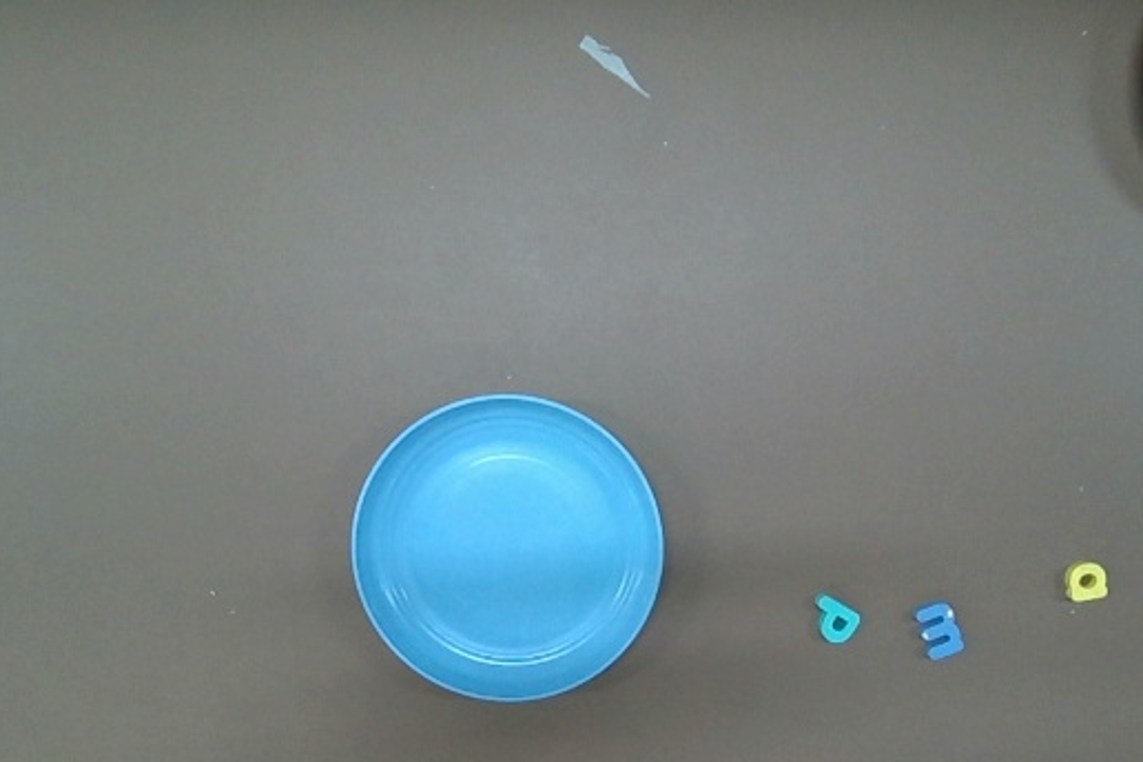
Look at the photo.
The estimated depth of the blue plate at x=510, y=539 from the camera is 0.564 meters.
The width across the blue plate at x=510, y=539 works out to 0.196 meters.
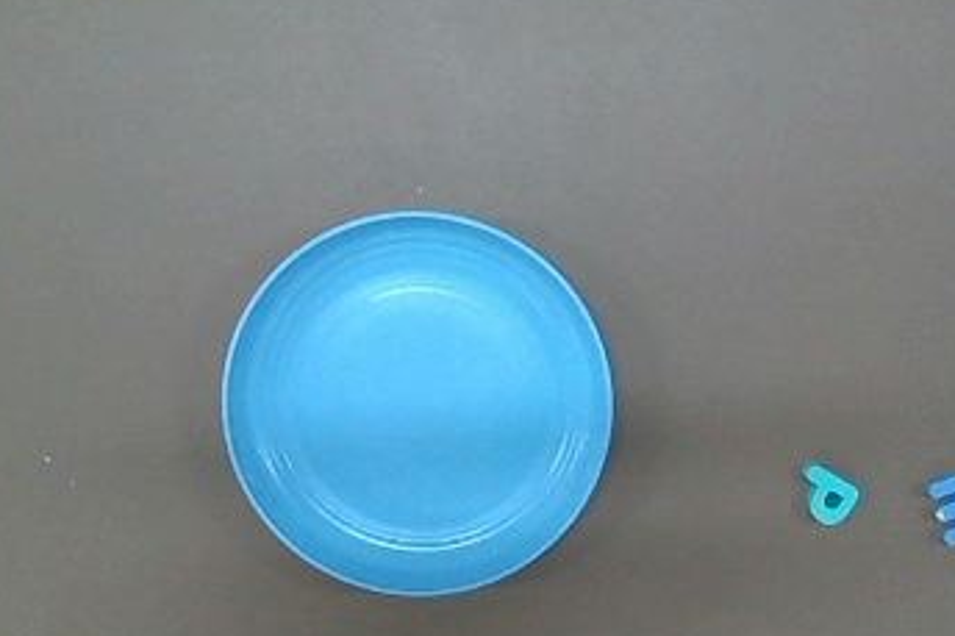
The estimated depth of the blue plate at x=417, y=379 from the camera is 0.563 meters.
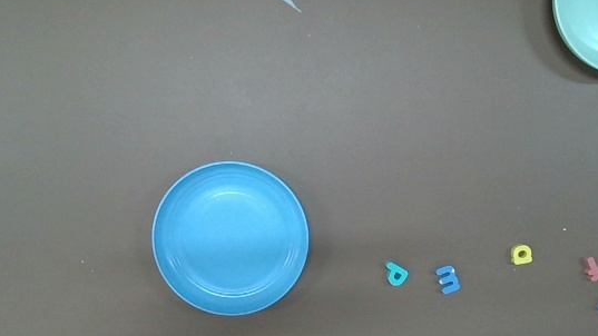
The estimated depth of the blue plate at x=229, y=226 from the camera is 0.563 meters.
